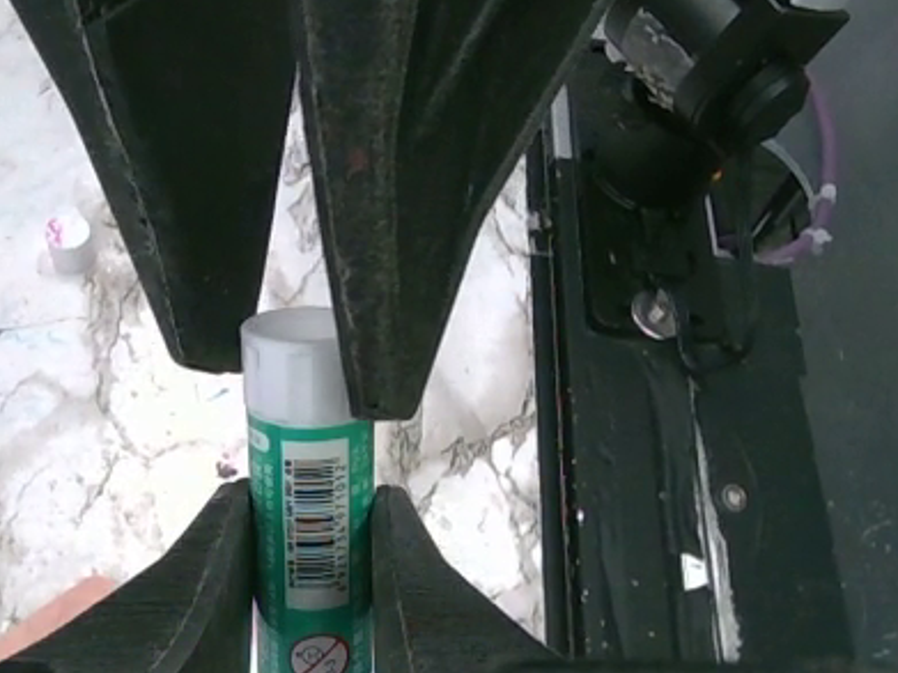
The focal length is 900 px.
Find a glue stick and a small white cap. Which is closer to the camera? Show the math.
Glue stick: pixel (311, 451), depth ≈ 12.8 cm
Small white cap: pixel (70, 240), depth ≈ 40.5 cm
Depths: 12.8 < 40.5
Closer: glue stick
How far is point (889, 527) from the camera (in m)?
0.421
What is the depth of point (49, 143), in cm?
45.1
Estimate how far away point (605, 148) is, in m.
0.475
